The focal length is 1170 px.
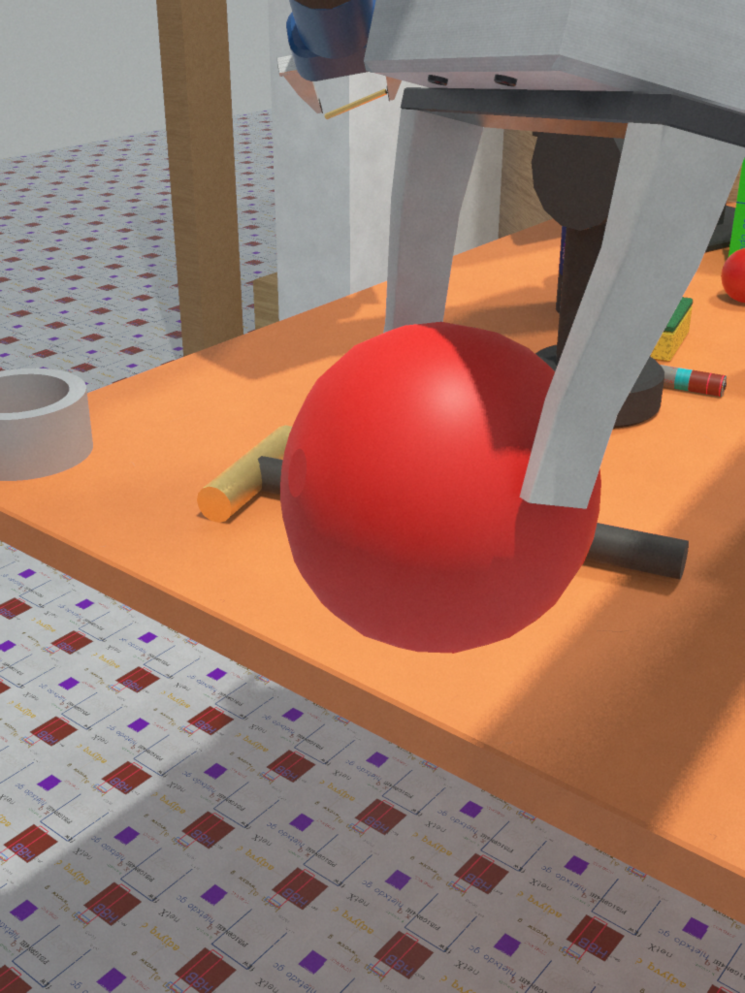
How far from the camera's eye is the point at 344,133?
204.9cm

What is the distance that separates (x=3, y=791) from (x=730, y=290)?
3.956 feet

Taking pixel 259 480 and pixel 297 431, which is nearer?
pixel 297 431

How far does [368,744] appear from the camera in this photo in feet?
5.83

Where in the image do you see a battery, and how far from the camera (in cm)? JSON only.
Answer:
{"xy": [695, 380], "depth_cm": 98.5}

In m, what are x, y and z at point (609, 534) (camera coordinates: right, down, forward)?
(0.148, 0.024, 0.727)

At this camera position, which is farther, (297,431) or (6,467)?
(6,467)

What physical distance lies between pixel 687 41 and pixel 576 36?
0.081 feet

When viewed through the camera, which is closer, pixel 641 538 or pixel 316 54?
pixel 641 538

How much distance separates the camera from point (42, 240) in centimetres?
431.9

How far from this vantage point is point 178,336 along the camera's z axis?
3.40 meters

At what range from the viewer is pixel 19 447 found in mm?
833

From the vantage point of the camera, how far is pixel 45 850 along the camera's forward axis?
5.180 ft

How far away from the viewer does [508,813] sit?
5.401 feet

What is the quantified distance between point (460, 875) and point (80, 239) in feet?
11.06

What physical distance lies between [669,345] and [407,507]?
2.788ft

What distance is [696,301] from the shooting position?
3.995 ft

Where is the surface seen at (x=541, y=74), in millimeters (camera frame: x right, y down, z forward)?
(34, -84, 231)
